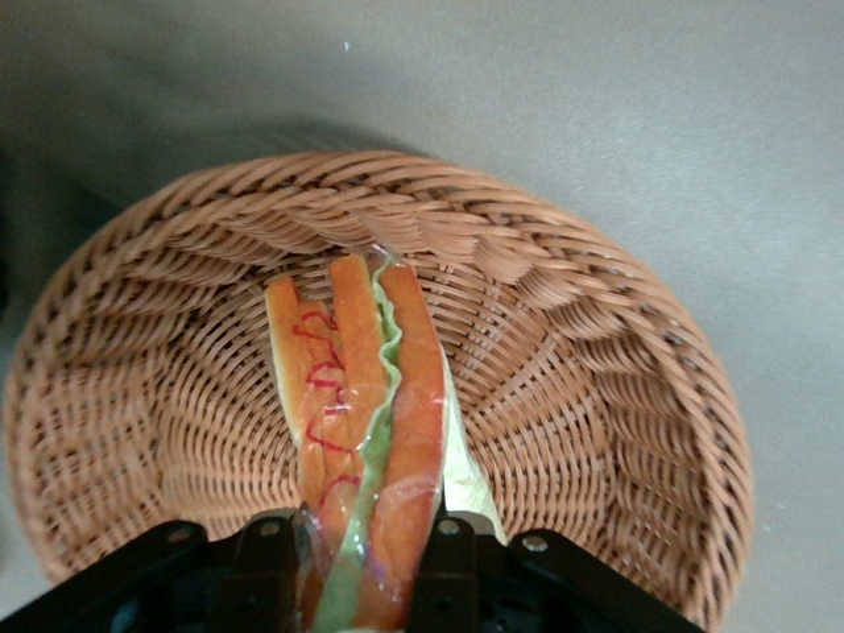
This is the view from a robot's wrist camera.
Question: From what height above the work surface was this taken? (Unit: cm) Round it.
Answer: 21 cm.

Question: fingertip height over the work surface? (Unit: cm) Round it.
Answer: 8 cm.

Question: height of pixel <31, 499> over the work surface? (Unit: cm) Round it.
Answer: 6 cm.

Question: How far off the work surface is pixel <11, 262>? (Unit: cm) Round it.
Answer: 0 cm.

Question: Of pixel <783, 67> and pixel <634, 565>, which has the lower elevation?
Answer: Pixel <783, 67>.

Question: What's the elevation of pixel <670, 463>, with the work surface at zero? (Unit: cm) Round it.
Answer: 4 cm.

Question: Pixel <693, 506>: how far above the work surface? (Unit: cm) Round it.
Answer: 5 cm.

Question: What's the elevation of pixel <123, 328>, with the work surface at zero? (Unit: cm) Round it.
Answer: 4 cm.

